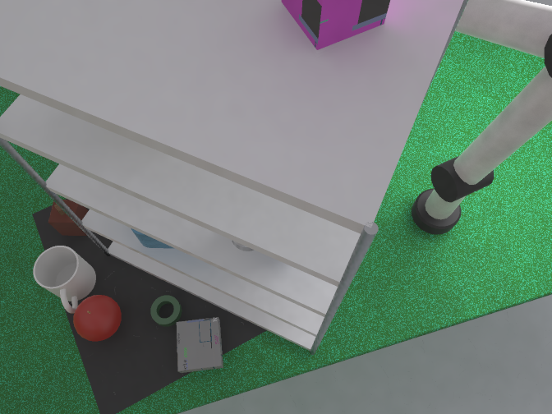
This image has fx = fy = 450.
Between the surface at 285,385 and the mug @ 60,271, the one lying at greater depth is the surface at 285,385.
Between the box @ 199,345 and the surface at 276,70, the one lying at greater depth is the box @ 199,345.
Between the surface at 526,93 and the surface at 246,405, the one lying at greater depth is the surface at 246,405.
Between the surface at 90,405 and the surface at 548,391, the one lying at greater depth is the surface at 548,391.
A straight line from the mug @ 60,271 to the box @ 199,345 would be 12.6 inches long.
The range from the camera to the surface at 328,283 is 22.6 inches.
